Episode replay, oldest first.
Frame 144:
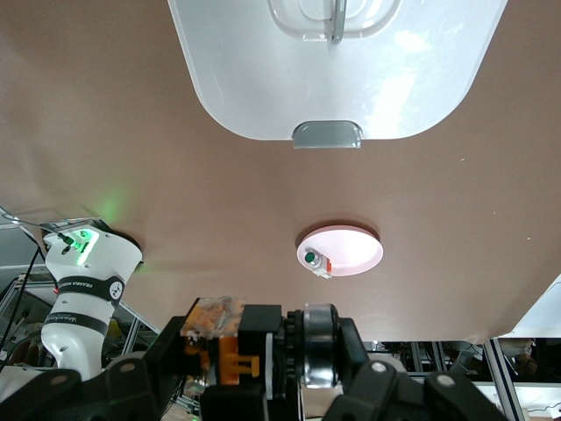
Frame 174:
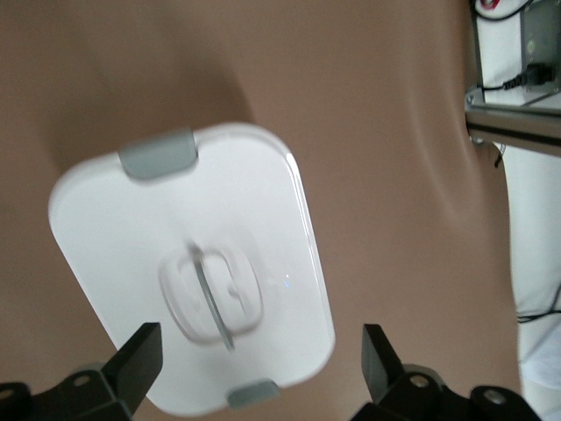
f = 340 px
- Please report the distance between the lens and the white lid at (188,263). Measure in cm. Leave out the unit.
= 34
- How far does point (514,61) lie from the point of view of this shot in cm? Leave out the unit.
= 50
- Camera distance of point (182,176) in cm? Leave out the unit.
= 31
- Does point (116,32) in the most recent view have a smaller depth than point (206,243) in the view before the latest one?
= Yep
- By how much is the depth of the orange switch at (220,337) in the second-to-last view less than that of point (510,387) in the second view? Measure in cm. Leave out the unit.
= 64
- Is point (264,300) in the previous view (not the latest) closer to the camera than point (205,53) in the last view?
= Nope
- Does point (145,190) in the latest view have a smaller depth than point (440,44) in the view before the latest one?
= Nope
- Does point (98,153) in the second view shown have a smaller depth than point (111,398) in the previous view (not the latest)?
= Nope
